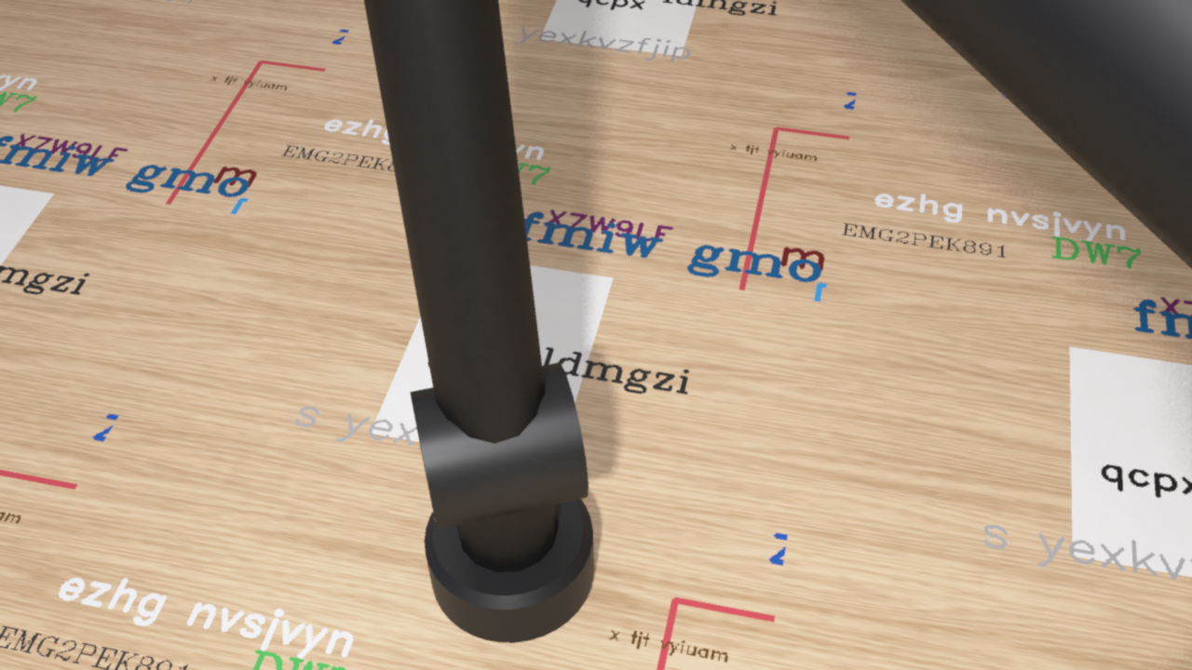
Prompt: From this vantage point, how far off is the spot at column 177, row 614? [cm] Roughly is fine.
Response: 57

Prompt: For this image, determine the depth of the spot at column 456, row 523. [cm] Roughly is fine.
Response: 50

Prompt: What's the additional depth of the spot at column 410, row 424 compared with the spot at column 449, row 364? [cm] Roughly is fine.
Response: 17

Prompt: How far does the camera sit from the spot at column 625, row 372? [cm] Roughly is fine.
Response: 66

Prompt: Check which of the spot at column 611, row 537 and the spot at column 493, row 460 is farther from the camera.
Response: spot at column 611, row 537

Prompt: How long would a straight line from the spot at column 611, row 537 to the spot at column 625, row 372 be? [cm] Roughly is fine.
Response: 10

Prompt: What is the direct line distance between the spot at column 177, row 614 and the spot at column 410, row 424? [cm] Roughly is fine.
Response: 14

